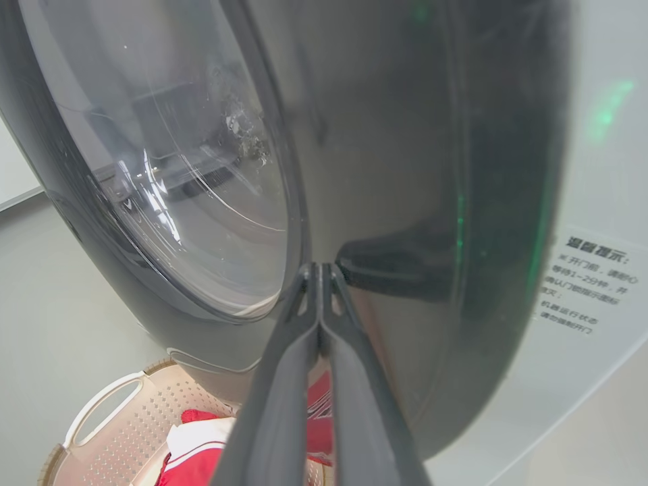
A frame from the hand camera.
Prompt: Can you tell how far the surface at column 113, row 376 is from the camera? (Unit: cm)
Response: about 52.7cm

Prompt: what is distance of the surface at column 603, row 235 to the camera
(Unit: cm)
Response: about 10.5cm

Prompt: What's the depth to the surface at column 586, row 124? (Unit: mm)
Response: about 93mm

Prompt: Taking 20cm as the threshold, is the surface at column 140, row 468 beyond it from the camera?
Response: yes

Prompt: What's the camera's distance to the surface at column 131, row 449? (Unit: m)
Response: about 0.415m

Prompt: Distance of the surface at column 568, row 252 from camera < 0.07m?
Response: no

